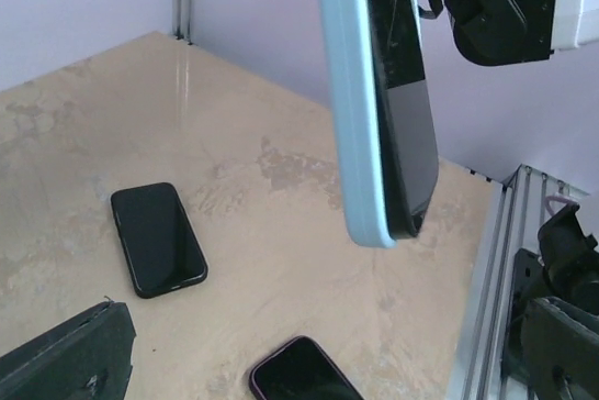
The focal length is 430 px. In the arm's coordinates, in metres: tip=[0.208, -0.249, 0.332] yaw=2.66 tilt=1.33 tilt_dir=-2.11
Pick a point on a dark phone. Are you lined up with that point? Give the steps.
Dark phone: at (407, 139)
Where the gripper would land if it went straight down: below the image
Offset right in the image ≈ 0.019 m
Offset up in the image ≈ 0.050 m
Image right, in the arm's axes = (cos(yaw), sin(yaw)) = (cos(2.66), sin(2.66)) = (-0.886, 0.463)
Image up, in the arm's axes = (-sin(yaw), cos(yaw)) = (-0.463, -0.886)
Move = offset right · image right + offset up · image up = 0.019 · (-0.886, 0.463) + 0.050 · (-0.463, -0.886) = (-0.040, -0.036) m
New position = tip + move = (0.208, -0.249) + (-0.040, -0.036) = (0.168, -0.285) m
Distance to move = √((-0.040)² + (-0.036)²) = 0.054 m
Lined up (within 0.02 m)? 0.054 ≥ 0.02, so no
